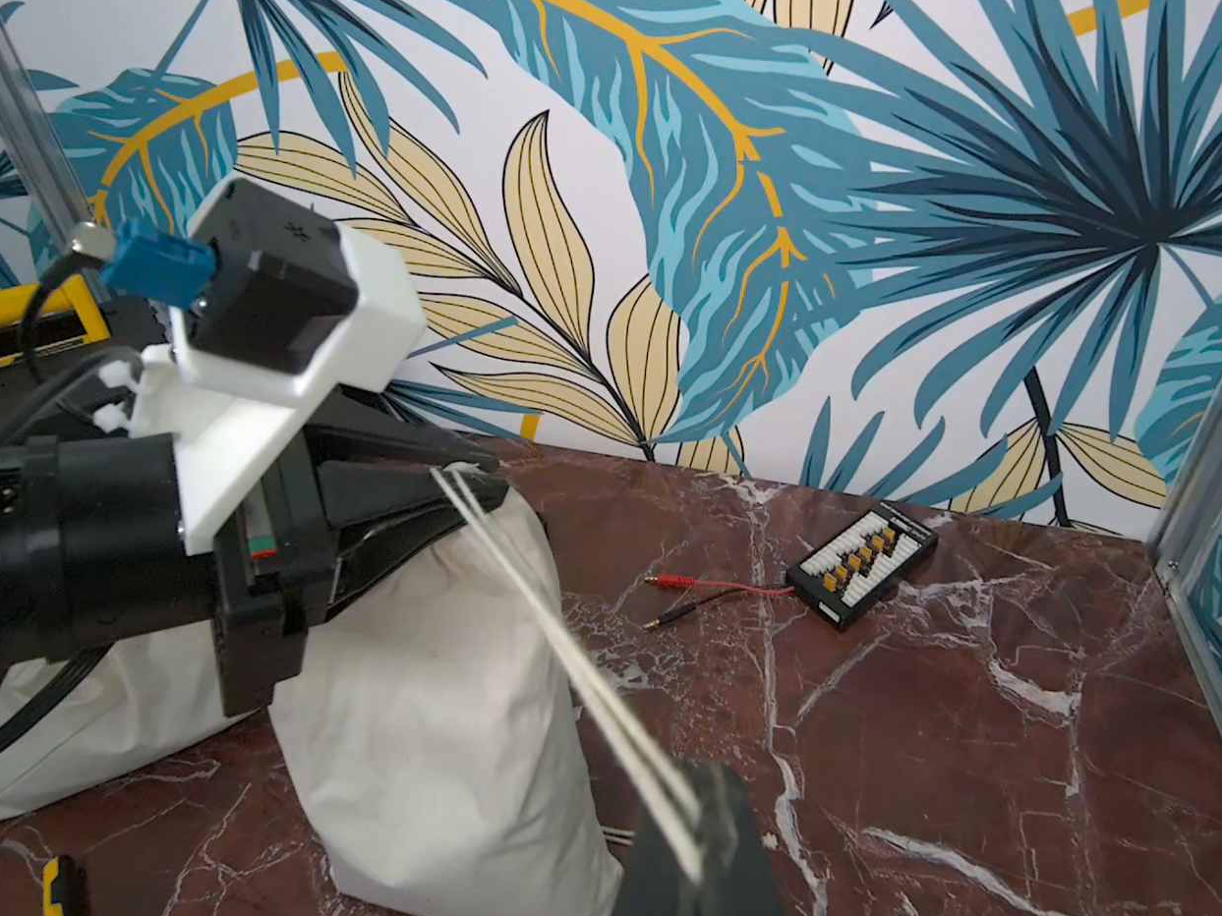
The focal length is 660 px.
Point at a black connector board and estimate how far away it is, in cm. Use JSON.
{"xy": [862, 566], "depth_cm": 60.4}
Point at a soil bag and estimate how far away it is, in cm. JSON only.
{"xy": [430, 718], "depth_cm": 28.8}
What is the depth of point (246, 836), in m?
0.44
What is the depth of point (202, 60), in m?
0.65
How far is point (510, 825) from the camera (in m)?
0.30
